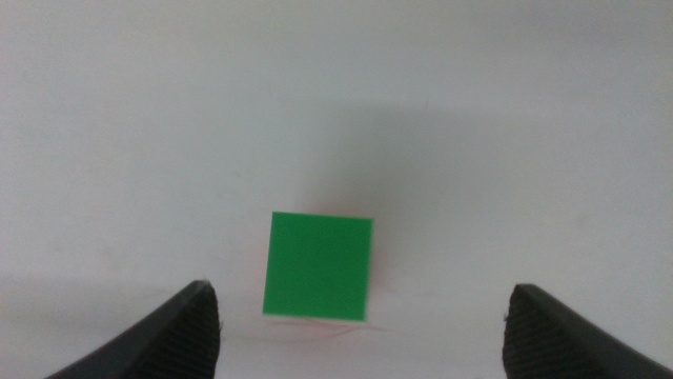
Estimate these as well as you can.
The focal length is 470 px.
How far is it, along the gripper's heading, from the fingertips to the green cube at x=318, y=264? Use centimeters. 11.0 cm
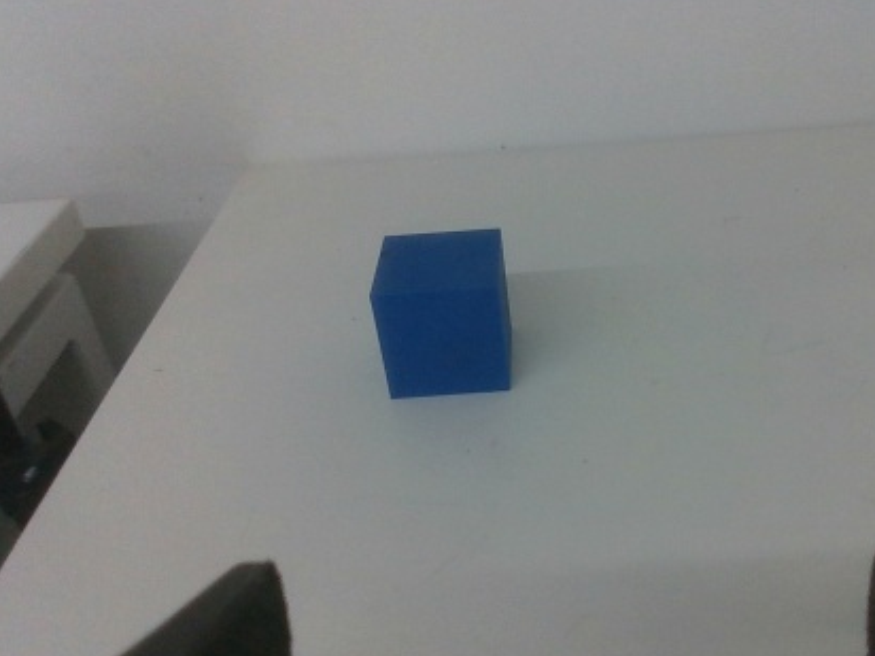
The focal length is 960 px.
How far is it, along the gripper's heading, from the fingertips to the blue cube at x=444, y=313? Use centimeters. 25.6 cm
